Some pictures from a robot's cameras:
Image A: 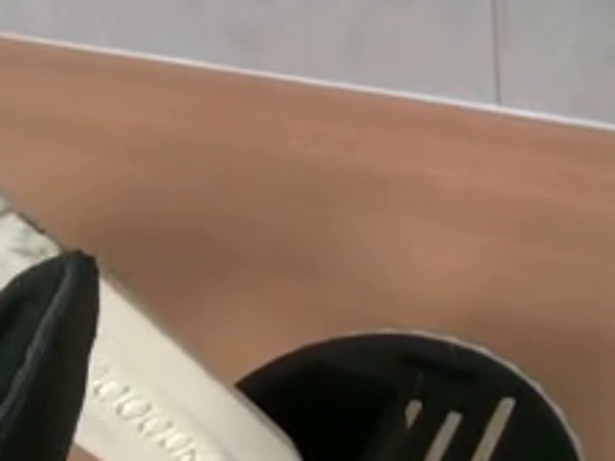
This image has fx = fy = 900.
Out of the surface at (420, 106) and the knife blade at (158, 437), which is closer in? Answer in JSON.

{"estimate": "knife blade at (158, 437)"}

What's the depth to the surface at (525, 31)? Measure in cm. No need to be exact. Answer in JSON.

{"estimate_cm": 65}

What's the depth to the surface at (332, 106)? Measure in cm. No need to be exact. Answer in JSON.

{"estimate_cm": 79}

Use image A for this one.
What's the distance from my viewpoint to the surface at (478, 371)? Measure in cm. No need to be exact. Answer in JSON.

{"estimate_cm": 31}

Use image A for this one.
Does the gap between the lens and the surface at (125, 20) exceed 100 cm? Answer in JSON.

{"estimate": false}

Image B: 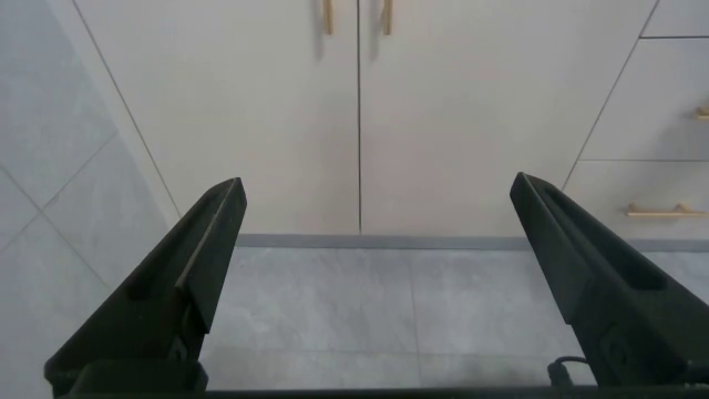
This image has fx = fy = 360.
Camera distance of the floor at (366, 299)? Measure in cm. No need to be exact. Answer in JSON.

{"estimate_cm": 83}

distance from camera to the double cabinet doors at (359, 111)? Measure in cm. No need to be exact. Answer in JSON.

{"estimate_cm": 59}

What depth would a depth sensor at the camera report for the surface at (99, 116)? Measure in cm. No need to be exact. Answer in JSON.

{"estimate_cm": 57}

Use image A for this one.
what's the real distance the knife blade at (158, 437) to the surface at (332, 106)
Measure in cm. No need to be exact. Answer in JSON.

{"estimate_cm": 54}

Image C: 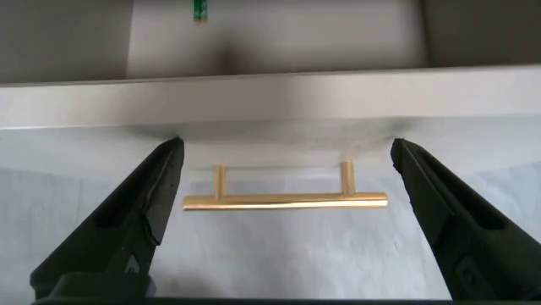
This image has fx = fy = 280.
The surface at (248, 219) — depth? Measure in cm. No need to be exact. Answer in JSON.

{"estimate_cm": 30}

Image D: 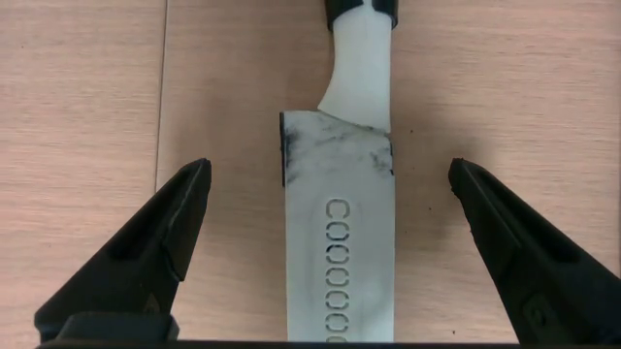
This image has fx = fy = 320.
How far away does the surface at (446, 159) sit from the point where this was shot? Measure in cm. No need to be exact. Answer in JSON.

{"estimate_cm": 15}

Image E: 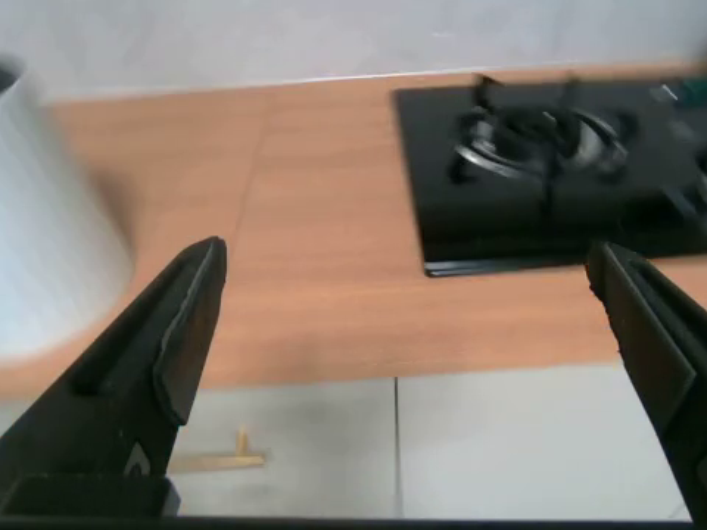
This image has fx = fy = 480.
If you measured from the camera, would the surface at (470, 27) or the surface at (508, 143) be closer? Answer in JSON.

{"estimate": "surface at (508, 143)"}

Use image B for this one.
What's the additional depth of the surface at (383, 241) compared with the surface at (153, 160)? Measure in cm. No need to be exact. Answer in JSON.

{"estimate_cm": 24}

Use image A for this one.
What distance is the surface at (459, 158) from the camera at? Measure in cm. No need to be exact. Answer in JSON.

{"estimate_cm": 71}

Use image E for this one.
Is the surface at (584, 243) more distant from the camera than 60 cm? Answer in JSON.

{"estimate": false}

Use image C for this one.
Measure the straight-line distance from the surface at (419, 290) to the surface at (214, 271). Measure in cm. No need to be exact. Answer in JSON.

{"estimate_cm": 22}

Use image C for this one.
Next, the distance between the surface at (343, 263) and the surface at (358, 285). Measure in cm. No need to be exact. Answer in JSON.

{"estimate_cm": 3}

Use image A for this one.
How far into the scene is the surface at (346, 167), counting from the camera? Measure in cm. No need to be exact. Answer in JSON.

{"estimate_cm": 73}

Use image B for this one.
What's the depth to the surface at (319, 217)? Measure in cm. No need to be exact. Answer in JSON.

{"estimate_cm": 77}

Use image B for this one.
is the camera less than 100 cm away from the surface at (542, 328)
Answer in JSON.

{"estimate": true}

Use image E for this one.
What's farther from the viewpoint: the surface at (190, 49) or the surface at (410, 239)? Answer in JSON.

{"estimate": "surface at (190, 49)"}

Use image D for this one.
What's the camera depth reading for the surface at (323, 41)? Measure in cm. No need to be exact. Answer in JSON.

{"estimate_cm": 15}

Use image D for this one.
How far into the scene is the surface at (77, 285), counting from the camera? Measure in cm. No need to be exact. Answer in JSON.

{"estimate_cm": 7}

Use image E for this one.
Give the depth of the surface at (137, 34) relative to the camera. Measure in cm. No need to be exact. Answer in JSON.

{"estimate_cm": 75}

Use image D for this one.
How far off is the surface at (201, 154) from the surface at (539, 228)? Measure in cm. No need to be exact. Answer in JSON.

{"estimate_cm": 14}

